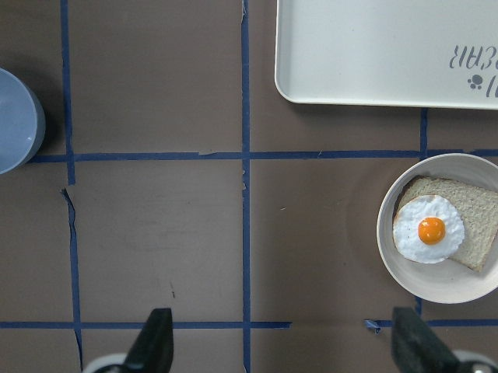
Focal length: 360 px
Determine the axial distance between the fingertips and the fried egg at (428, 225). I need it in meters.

0.307 meters

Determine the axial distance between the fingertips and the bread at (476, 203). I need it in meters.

0.323 meters

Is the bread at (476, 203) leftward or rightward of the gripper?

Right

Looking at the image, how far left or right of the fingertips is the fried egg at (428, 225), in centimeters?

21.4 centimeters right

